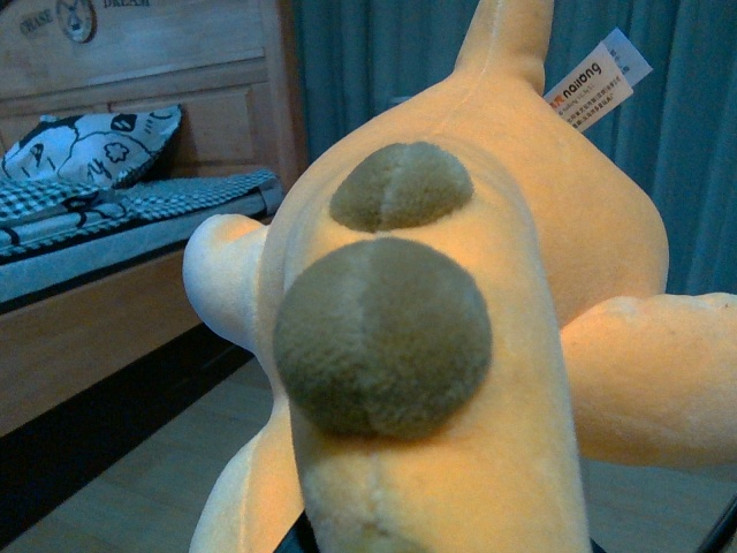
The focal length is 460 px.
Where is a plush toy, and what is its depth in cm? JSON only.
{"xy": [412, 380], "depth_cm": 6.7}
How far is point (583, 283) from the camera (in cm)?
11.5
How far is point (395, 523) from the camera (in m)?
0.062
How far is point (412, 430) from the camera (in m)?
0.068
